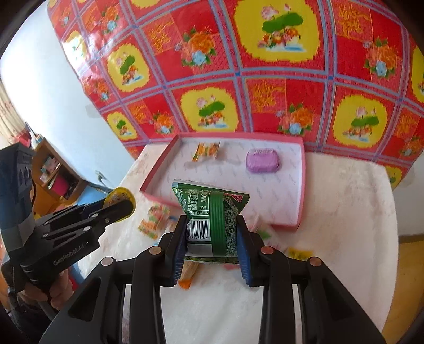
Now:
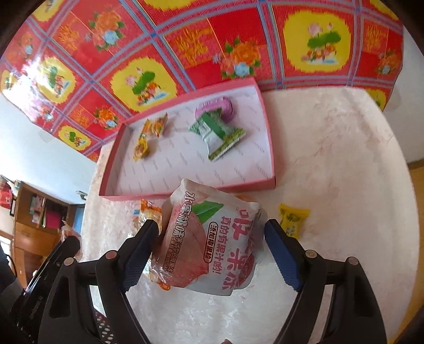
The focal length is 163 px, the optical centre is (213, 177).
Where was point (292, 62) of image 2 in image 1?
[335, 133]
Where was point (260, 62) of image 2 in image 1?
[311, 127]
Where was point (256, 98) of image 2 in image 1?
[298, 155]
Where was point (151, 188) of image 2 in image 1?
hidden
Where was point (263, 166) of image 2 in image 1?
[291, 214]
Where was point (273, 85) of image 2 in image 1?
[314, 147]
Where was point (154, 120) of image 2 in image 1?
[210, 144]
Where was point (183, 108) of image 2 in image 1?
[236, 143]
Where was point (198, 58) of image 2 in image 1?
[265, 108]
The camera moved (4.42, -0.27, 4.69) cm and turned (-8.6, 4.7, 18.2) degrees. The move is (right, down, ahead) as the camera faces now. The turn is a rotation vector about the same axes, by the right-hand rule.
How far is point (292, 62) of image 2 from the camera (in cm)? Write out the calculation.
Match in image 1: (335, 133)
Lens distortion: too large to triangulate
Depth ≈ 17.7 cm
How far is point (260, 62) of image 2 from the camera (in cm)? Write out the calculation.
Match in image 1: (311, 127)
Lens distortion: too large to triangulate
Depth ≈ 19.0 cm
